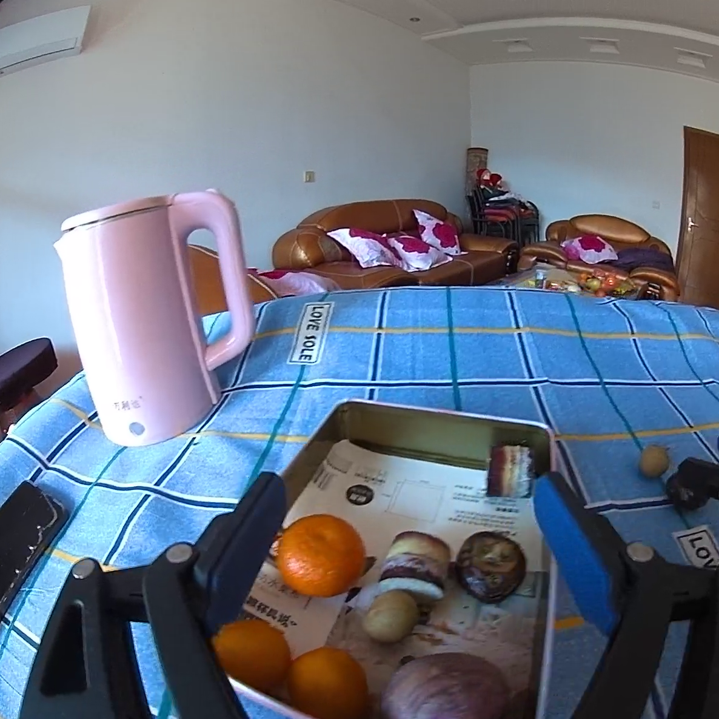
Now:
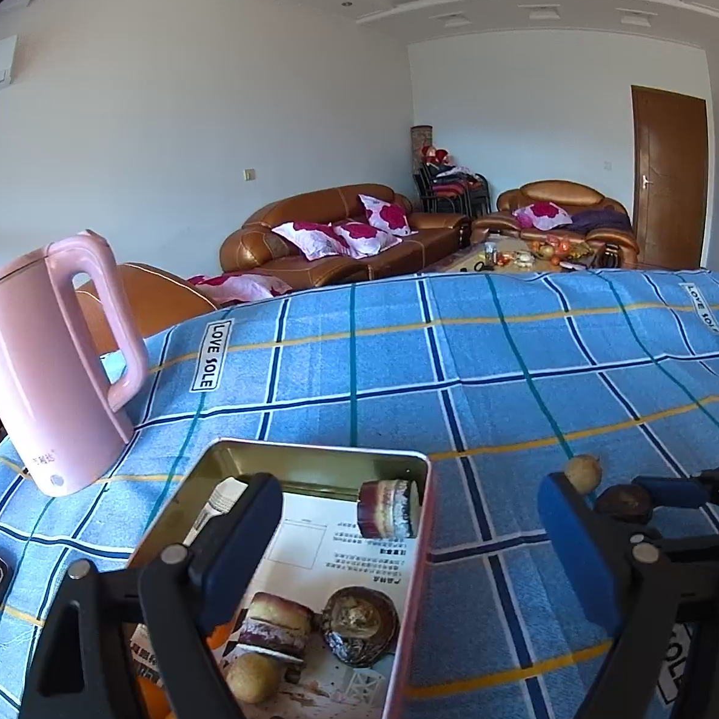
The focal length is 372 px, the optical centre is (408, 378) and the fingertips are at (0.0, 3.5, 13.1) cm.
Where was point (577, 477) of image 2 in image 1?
[651, 461]
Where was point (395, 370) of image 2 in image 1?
[491, 365]
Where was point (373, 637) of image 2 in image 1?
[511, 571]
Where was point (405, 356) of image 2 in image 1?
[499, 354]
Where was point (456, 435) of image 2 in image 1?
[548, 423]
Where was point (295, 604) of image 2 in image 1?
[441, 542]
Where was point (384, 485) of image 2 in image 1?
[509, 448]
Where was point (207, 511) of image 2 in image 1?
[324, 468]
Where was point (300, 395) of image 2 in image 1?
[404, 377]
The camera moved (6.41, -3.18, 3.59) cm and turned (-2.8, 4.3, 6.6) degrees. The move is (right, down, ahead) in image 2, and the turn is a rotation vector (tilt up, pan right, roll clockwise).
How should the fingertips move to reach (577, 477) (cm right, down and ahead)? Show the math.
Match in image 1: (651, 461)
Lens distortion: significant, but it mostly cancels in the depth
Corrected for the turn = (651, 461) rotated by (2.8, -4.3, -6.6) degrees = (618, 414)
Parallax in y = 414 − 477 = -63 px
Pixels from centre = 414 − 378 = 36 px
Depth = (focal length × move down − pixels from centre × move ahead) ÷ parallax = (372 × (-3.18) − 36 × 3.59) ÷ (-63) = (-1182.96 − 129.24) ÷ (-63) = -1312.2 ÷ (-63) = 20.8 cm
Right of the camera ≈ 10.5 cm
Down from the camera ≈ 6.2 cm
From the fingertips = (right, down, depth) − fingertips = (10.5, 6.2, 20.8) − (0.0, 3.5, 13.1) = (10.5, 2.7, 7.7) cm
Would the fingertips close on that exact spot? no
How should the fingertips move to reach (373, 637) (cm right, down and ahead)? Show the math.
Match in image 1: (511, 571)
Lens distortion: too large to triangulate
Estimated depth ≈ 13.2 cm
Right of the camera ≈ -1.5 cm
Down from the camera ≈ 11.3 cm
From the fingertips = (right, down, depth) − fingertips = (-1.5, 11.3, 13.2) − (0.0, 3.5, 13.1) = (-1.5, 7.8, 0.1) cm
Would the fingertips close on that exact spot? no
